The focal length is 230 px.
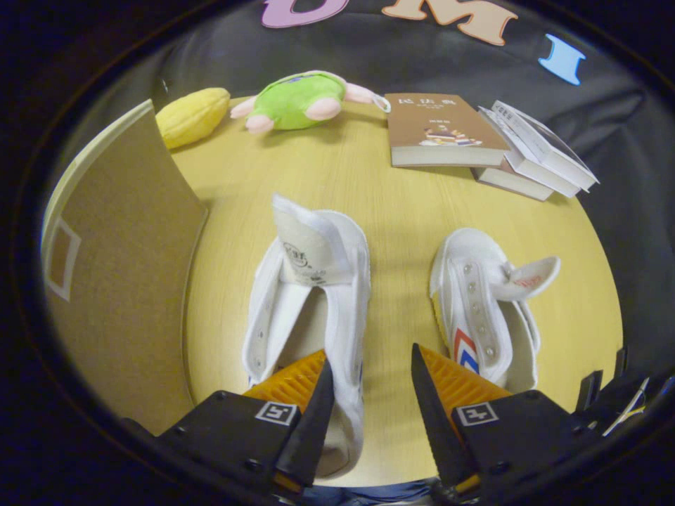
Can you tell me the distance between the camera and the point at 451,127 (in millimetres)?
266

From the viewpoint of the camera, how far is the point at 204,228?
0.228m

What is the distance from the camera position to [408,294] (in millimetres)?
207

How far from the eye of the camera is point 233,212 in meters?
0.241

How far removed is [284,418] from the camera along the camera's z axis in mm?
61

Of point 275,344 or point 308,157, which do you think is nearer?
point 275,344

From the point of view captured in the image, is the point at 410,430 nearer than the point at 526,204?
Yes

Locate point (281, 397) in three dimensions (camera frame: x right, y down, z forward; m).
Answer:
(-0.030, 0.073, 0.083)

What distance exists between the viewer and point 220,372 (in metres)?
0.159

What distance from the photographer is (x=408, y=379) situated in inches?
6.50

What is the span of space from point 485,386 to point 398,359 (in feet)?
0.355

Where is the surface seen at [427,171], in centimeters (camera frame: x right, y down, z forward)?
(12.2, -13.5, 29.2)

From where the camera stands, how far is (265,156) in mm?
293

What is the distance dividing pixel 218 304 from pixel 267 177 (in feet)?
0.597

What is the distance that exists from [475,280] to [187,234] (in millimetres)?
263

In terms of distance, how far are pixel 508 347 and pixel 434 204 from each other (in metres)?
0.213

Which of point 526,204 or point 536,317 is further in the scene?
point 526,204

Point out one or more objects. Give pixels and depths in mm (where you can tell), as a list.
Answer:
- storage box (119, 281)
- brown book (439, 130): 264 mm
- yellow plush toy (193, 116)
- bench (394, 204): 260 mm
- green plush toy (299, 102): 245 mm
